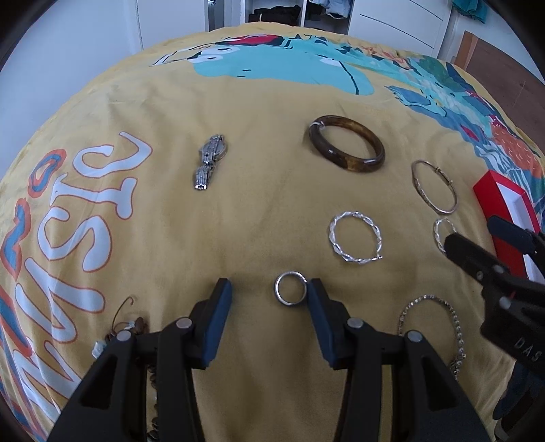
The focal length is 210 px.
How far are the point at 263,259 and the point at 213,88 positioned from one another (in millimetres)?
229

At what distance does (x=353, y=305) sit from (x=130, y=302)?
0.128 meters

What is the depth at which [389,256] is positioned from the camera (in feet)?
0.404

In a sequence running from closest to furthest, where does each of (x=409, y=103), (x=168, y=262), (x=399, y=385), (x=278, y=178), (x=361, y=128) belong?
(x=399, y=385), (x=168, y=262), (x=278, y=178), (x=361, y=128), (x=409, y=103)

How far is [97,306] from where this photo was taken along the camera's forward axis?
0.292ft

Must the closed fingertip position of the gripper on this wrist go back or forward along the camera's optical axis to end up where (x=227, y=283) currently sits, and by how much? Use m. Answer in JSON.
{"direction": "back", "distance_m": 0.027}

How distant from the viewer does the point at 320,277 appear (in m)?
0.114

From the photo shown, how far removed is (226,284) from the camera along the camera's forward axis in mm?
102

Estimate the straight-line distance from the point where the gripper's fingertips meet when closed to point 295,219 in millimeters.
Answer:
45

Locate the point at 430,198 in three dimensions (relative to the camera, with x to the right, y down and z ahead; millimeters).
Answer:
(152, -29, 155)

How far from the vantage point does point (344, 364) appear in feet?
0.208

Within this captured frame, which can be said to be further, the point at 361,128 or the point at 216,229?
the point at 361,128

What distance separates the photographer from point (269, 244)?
0.123 meters

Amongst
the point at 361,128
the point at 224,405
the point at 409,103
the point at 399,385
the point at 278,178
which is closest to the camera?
the point at 399,385

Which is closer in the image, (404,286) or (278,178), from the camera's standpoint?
(404,286)

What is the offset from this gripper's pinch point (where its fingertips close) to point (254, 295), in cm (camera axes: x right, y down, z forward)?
(-0.8, 0.1, -2.3)

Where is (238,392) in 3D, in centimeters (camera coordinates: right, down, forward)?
(-1.5, 8.0, 7.9)

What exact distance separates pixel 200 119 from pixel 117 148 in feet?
0.296

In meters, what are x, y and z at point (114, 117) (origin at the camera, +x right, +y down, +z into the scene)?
(-0.196, -0.142, 0.181)

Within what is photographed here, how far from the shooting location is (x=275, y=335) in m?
0.097

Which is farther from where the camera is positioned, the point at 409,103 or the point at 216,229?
the point at 409,103

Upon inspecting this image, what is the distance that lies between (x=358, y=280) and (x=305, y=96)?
8.28 inches

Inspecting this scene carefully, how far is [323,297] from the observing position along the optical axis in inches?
3.70

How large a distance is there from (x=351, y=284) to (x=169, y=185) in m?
0.141

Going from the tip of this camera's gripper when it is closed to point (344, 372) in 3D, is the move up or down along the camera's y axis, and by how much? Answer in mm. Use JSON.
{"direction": "down", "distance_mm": 41}

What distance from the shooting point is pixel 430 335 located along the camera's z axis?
3.72 inches
